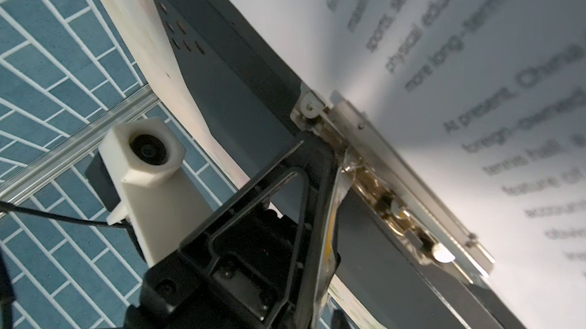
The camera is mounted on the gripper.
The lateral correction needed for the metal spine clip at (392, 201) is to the right.
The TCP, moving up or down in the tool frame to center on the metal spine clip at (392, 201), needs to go 2.7 centimetres up.
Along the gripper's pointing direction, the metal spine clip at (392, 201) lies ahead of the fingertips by 2.8 centimetres.
